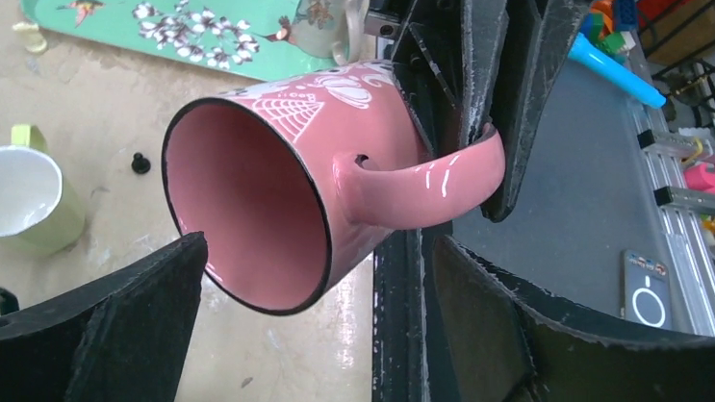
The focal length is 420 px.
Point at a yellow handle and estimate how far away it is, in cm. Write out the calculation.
Position in the image: (27, 138)
Edge pixels: (12, 132), (45, 140)
Apparent size = sqrt((45 - 12)**2 + (140 - 132)**2) = 34 px
Physical size ~ 3.0 cm
Depth = focal length * physical size / apparent size = 420 * 3.0 / 34 = 37.1 cm
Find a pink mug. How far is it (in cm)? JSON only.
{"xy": [316, 171], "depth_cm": 12.2}
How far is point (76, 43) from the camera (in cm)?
53.6
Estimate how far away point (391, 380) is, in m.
0.473
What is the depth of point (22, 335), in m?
0.065
